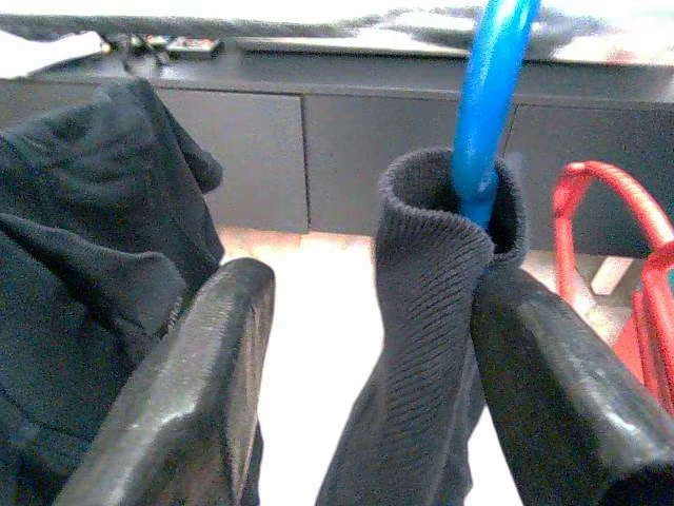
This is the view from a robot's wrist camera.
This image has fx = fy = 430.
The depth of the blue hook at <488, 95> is 7.7 cm.
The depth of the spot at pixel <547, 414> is 6.3 cm.
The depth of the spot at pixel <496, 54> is 7.5 cm.
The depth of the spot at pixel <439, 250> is 8.3 cm.
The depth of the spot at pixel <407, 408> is 9.6 cm.
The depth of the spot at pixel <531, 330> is 6.9 cm.
